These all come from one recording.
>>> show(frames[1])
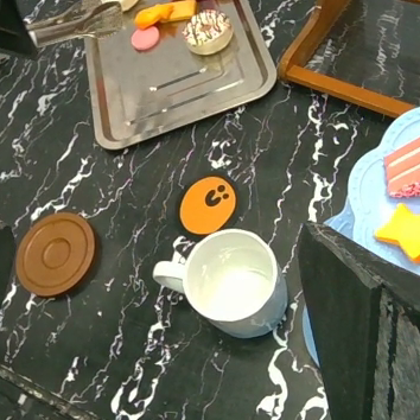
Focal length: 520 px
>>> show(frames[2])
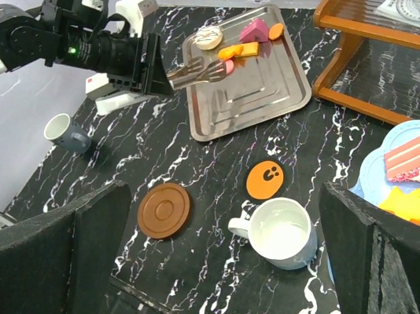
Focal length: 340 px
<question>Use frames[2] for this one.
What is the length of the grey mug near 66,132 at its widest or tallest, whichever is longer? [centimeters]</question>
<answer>10.3 cm.</answer>
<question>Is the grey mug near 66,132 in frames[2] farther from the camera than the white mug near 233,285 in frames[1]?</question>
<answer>Yes.</answer>
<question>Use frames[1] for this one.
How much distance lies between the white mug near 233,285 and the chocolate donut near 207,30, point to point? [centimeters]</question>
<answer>37.3 cm.</answer>
